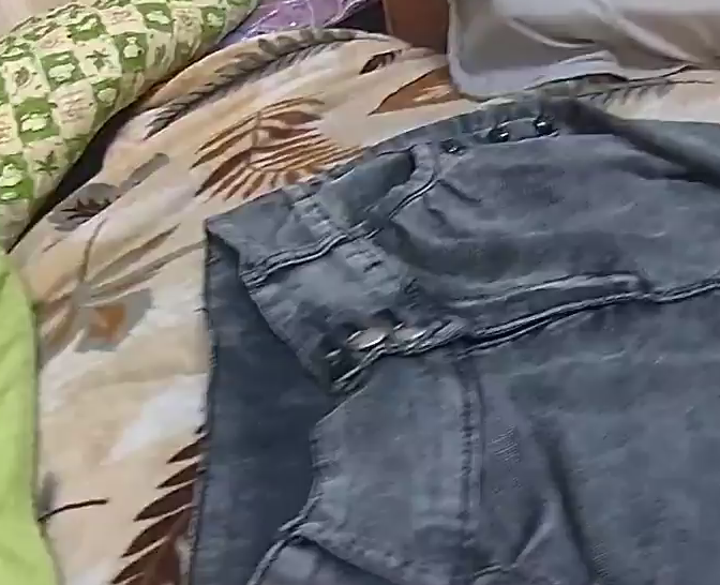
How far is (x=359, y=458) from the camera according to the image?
10.64 inches

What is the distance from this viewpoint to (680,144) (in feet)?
1.36

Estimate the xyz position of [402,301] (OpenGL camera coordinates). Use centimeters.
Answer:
(2.2, -0.5, -34.9)

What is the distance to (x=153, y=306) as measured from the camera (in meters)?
0.46

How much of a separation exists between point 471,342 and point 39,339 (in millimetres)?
329

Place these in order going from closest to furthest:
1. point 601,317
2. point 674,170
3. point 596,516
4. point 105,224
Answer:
point 596,516
point 601,317
point 674,170
point 105,224

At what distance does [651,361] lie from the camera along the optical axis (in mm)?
275

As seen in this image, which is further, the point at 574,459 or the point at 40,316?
the point at 40,316

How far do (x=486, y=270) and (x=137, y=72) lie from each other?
18.69 inches

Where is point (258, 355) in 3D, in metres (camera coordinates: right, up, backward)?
(-0.054, -0.032, -0.357)

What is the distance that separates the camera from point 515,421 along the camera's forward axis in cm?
26.2

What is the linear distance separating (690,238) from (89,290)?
42.0cm

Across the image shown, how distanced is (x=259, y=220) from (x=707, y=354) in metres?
0.30

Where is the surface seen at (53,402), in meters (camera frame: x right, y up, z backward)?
(-0.202, -0.061, -0.407)

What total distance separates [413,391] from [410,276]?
8.9 centimetres

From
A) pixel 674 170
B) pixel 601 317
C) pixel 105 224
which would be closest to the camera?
pixel 601 317

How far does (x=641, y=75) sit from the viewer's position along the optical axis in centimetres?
57.7

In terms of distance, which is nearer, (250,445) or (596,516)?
(596,516)

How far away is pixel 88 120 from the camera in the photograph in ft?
2.00

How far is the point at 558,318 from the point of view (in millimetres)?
310

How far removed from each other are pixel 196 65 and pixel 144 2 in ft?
0.34

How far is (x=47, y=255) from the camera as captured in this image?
1.801 feet

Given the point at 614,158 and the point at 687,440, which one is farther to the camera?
the point at 614,158
